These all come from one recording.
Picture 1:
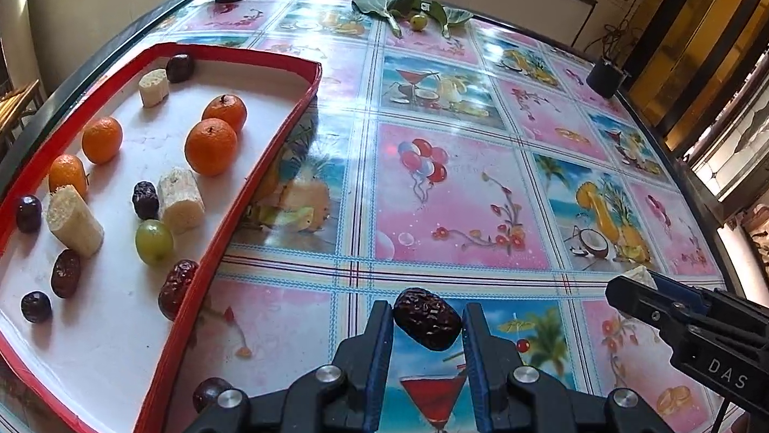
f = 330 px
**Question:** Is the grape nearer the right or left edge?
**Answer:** left

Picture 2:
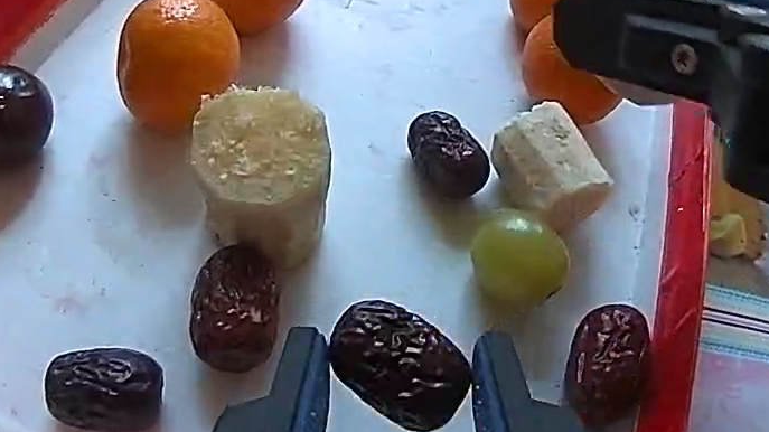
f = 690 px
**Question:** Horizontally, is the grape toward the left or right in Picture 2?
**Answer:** right

